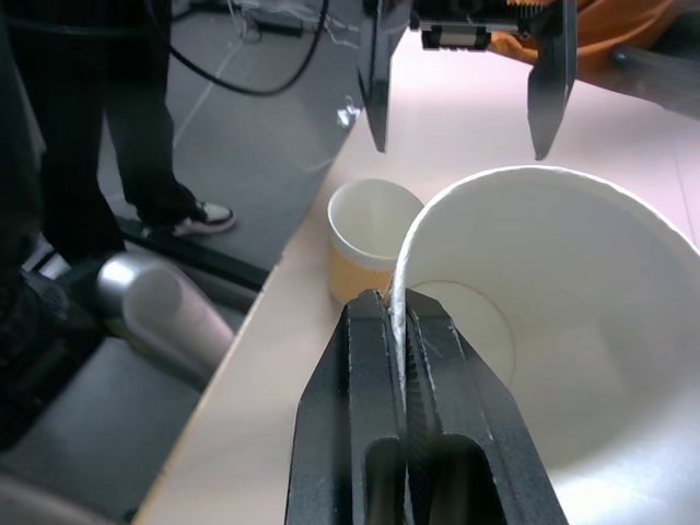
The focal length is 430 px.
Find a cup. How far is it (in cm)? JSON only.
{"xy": [373, 212], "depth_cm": 32.6}
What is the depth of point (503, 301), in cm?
14.6
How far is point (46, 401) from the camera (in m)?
0.37
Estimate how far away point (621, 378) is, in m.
0.11
